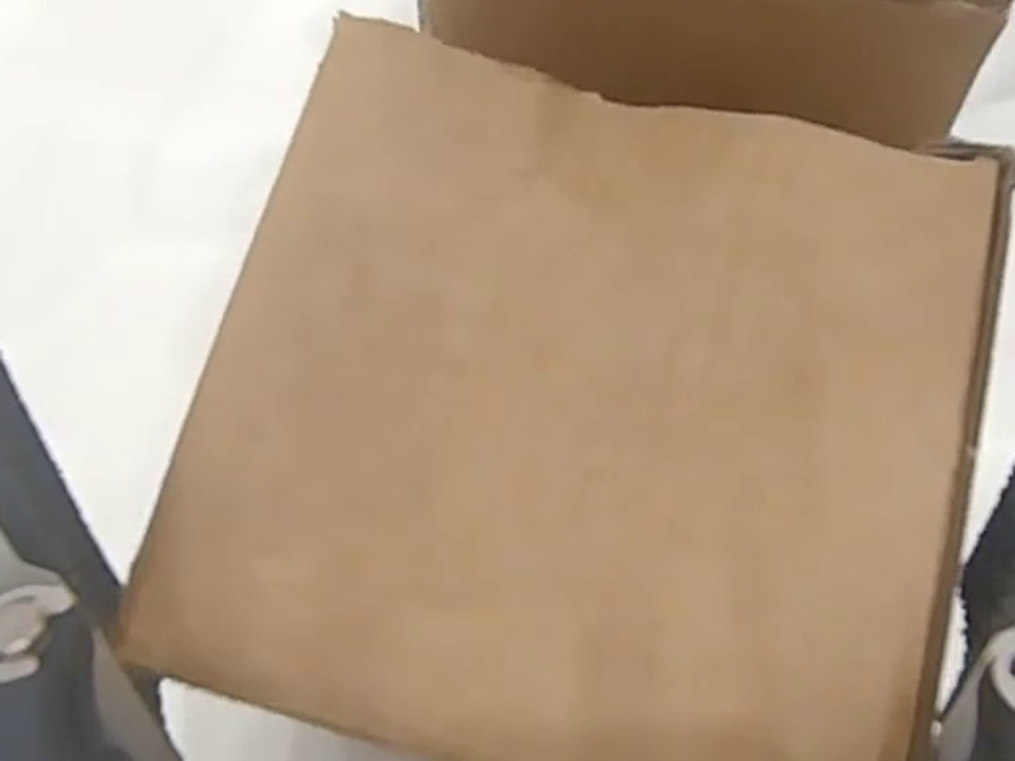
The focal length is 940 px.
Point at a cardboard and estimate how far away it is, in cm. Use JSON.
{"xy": [574, 447], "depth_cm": 10.7}
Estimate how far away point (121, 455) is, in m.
0.19
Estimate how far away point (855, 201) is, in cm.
11.6
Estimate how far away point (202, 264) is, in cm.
22.2
